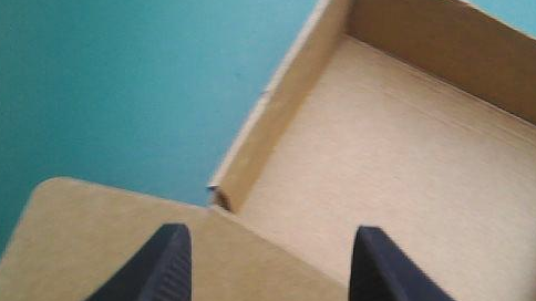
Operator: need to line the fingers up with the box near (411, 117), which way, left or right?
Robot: Right, judging by the image.
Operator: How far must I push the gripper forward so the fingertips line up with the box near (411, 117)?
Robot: 29.7 cm or so.
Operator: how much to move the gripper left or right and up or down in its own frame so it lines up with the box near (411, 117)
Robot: Move 11.1 cm to the right and 7.6 cm down.
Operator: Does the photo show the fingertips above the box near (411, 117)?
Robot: No.
